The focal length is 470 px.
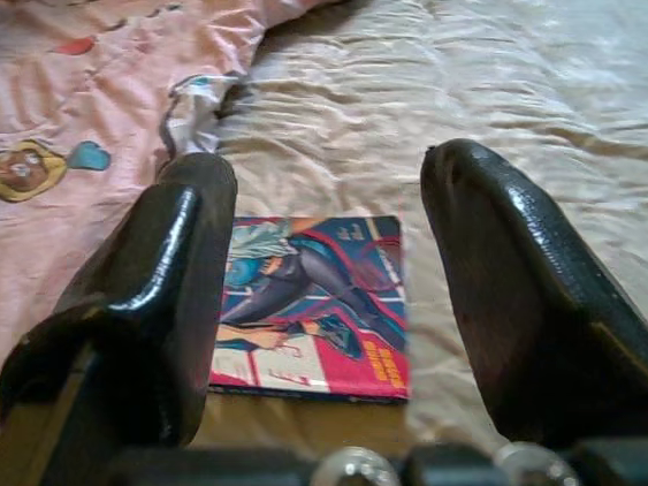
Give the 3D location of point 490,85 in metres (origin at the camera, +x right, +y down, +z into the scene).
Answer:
(0.214, -0.202, 0.588)

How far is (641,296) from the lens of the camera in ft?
1.19

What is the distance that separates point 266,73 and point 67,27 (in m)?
0.31

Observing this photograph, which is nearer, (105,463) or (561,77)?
(105,463)

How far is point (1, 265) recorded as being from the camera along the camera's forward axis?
348mm

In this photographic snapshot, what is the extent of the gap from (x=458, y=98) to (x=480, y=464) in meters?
0.57

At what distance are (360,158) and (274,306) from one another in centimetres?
21.0

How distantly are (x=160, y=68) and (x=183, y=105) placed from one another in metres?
0.10

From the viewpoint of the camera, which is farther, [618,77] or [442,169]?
[618,77]

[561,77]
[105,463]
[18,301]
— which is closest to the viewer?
[105,463]

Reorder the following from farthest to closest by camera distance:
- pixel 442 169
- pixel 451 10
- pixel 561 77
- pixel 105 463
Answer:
pixel 451 10
pixel 561 77
pixel 442 169
pixel 105 463

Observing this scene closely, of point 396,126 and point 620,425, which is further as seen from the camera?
point 396,126

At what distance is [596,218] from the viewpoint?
1.390ft

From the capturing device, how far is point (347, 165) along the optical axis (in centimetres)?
47.1

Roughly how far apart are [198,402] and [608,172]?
51.2 cm

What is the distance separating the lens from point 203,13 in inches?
23.40

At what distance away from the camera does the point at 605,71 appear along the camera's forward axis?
0.62 m

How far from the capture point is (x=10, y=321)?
31.5 centimetres

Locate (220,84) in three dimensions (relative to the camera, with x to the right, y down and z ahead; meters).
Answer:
(-0.112, -0.170, 0.491)

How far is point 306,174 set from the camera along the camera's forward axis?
0.46 meters

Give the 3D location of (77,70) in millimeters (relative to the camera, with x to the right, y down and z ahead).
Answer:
(-275, -192, 509)

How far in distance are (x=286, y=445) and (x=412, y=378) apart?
93mm

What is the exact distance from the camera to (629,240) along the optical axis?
0.41 m
